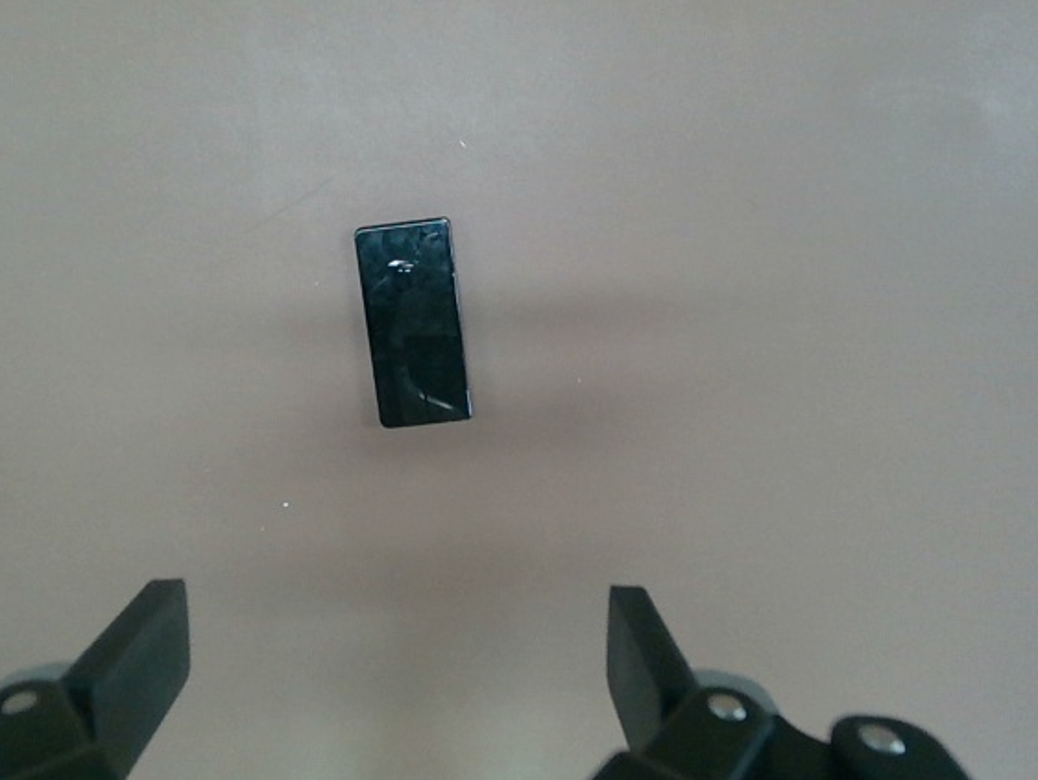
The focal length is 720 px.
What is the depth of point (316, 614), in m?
0.600
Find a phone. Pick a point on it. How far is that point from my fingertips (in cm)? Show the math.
Where the fingertips would meet: at (404, 601), depth ≈ 16.4 cm
Phone: at (403, 259), depth ≈ 54.2 cm
Ahead = object depth − fingertip depth = 54.2 − 16.4 = 37.8 cm
Right of the fingertips ≈ -2.6 cm
Down from the fingertips ≈ -12.1 cm
Distance = √(ahead² + right² + down²) = √(37.8² + (-2.6)² + (-12.1)²) = 39.8 cm
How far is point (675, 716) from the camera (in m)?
0.106
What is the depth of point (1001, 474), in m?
0.591
